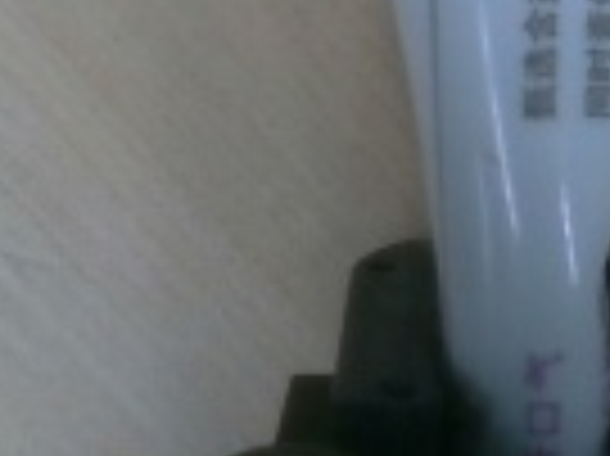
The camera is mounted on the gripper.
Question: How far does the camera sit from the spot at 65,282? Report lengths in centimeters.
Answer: The depth is 11.6cm.

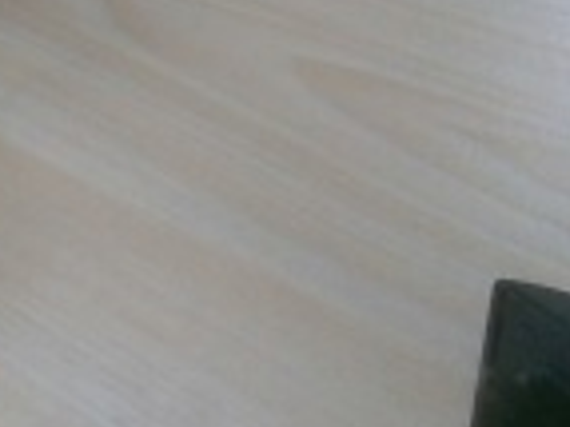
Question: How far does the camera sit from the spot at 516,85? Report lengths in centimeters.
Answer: The depth is 24.2cm.

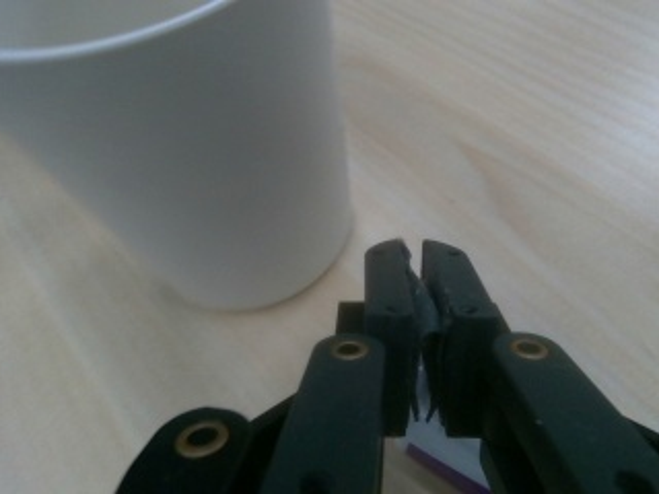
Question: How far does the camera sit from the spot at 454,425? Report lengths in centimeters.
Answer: The depth is 7.7cm.

